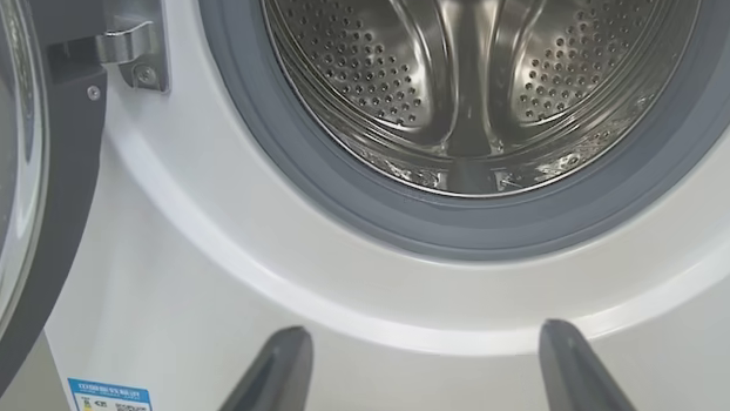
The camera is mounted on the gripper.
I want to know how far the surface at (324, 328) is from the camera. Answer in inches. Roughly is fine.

Approximately 17 inches

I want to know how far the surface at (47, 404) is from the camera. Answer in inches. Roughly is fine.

Approximately 24 inches

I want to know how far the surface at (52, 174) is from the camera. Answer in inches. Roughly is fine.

Approximately 11 inches

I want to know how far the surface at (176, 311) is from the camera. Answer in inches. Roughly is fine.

Approximately 17 inches

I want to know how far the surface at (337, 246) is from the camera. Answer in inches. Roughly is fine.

Approximately 16 inches

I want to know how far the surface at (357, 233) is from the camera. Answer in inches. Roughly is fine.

Approximately 16 inches

